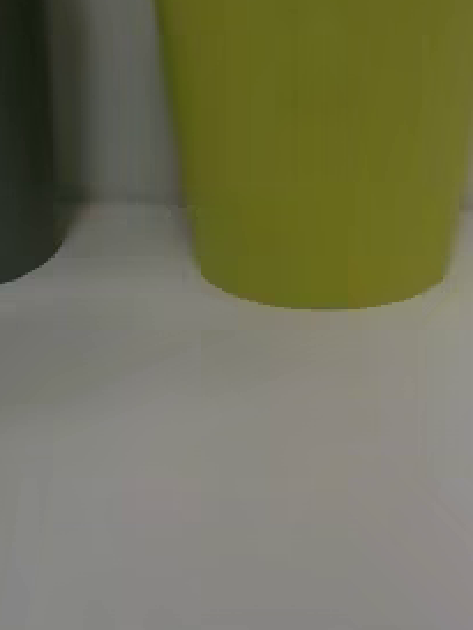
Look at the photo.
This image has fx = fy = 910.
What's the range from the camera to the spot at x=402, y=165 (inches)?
It's 19.1 inches away.
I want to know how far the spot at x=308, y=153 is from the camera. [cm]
Around 47.8 centimeters.
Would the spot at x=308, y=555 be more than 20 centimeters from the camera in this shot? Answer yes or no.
yes
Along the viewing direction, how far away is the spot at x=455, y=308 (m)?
I'd say 0.517 meters.
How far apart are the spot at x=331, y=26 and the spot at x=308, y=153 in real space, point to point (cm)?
About 6.1 centimeters.
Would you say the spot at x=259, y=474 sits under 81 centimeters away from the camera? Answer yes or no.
yes
